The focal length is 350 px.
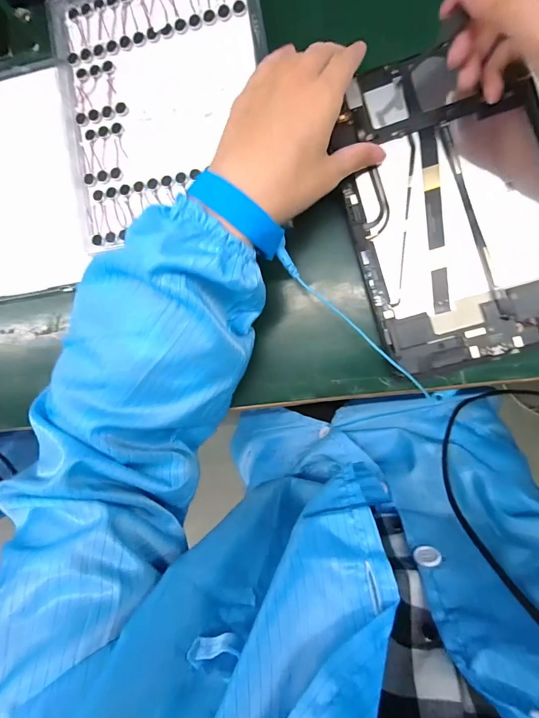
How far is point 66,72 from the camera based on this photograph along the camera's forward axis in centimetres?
27.8

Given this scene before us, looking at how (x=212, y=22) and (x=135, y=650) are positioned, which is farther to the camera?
(x=212, y=22)

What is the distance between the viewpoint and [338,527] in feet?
0.737

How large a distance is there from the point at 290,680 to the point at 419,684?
104mm

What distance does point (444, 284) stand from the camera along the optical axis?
259 mm

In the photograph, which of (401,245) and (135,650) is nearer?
(135,650)

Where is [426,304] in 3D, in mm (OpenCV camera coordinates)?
(120, -43, 261)

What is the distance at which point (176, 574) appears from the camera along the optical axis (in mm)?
240

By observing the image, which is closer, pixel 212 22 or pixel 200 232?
pixel 200 232

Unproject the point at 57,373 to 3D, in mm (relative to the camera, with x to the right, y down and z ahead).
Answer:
(-142, 8, 247)

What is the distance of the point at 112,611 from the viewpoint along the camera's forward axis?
21.1 centimetres

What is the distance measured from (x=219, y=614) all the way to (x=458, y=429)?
330mm

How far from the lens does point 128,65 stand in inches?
10.66

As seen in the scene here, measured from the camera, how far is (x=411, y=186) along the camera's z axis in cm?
25.8

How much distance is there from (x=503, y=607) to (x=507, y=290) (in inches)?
8.16

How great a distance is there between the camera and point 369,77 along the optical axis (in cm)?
25.8

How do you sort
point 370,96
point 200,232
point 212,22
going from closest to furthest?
1. point 200,232
2. point 212,22
3. point 370,96

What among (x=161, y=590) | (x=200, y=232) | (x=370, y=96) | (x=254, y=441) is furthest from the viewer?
(x=254, y=441)

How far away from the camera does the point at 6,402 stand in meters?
0.368

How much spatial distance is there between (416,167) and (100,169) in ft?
0.826

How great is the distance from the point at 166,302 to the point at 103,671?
190mm

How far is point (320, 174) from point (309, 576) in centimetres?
23.8

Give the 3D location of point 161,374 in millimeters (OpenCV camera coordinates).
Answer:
(-71, 9, 238)
